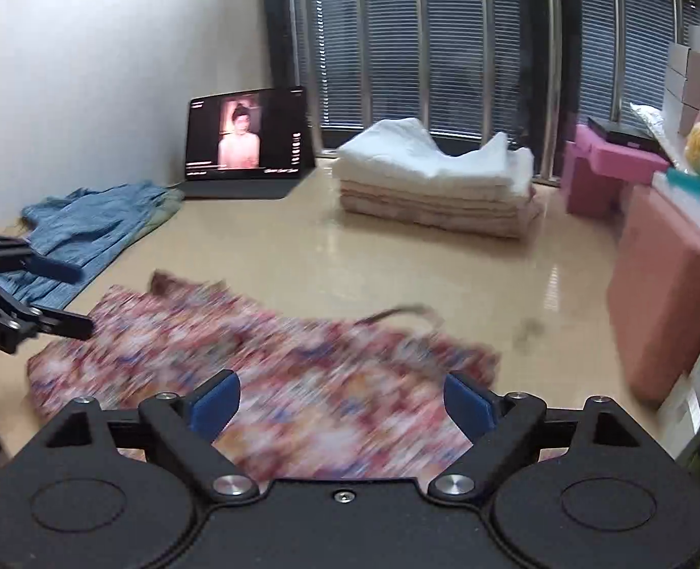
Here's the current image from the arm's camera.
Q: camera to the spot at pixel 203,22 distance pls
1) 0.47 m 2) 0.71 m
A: 2
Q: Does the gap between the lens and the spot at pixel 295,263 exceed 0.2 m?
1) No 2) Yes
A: 2
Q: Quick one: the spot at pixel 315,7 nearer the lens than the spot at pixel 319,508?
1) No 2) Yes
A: 1
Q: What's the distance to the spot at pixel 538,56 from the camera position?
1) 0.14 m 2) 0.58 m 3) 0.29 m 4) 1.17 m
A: 2
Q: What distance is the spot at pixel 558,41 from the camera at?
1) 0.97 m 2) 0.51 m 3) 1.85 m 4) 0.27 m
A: 2
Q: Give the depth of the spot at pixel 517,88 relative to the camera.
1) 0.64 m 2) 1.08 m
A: 1
